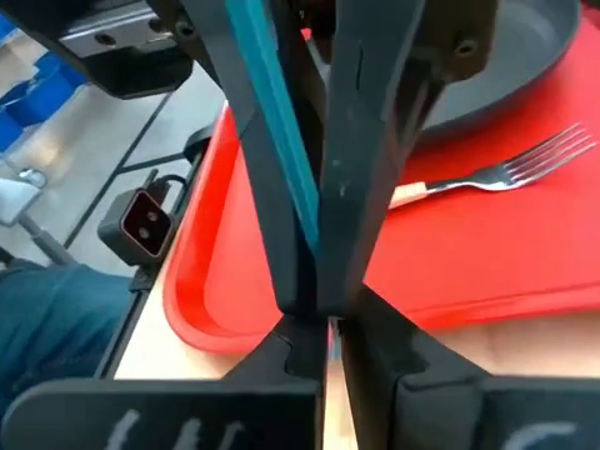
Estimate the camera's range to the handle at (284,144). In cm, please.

around 7.7cm

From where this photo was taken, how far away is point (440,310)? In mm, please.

around 199mm

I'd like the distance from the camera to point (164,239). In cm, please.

around 33.3cm

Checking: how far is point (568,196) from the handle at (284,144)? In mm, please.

around 214mm

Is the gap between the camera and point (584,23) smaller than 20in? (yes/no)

yes

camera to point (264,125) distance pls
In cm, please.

around 8.4cm

